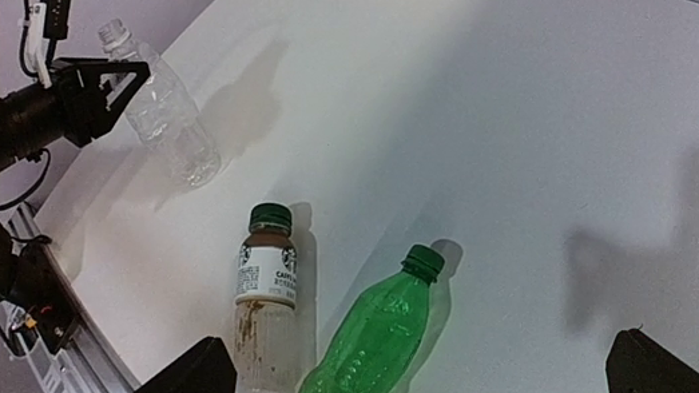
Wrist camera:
1. False or true: from the camera, it is false that the green bottle at <376, 342> is right of the labelled bottle at <162, 111>?
(1) true
(2) false
(2)
2. Shove the green bottle at <376, 342> away from the labelled bottle at <162, 111>: does it go right or left in this picture?
(1) left
(2) right
(2)
3. Compared with the labelled bottle at <162, 111>, does the small dark green plastic cap at <266, 215> have more room between it and the photo's top edge?
(1) no
(2) yes
(2)
